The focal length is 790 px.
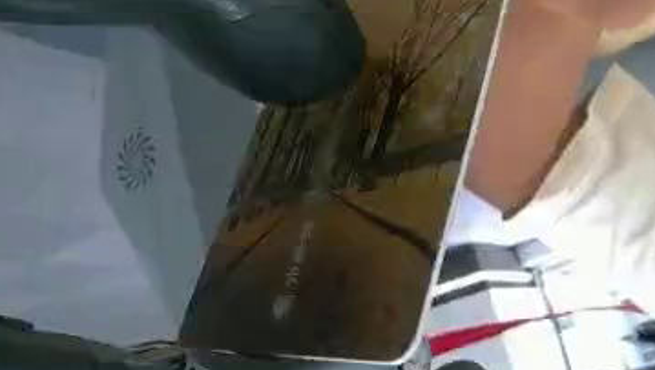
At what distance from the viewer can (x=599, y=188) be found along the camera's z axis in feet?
1.764

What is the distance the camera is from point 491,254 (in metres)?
5.066

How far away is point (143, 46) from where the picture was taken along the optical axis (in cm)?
118.0

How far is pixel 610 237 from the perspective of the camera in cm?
55.0

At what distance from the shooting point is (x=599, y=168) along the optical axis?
534mm

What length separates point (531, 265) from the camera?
540.0 cm
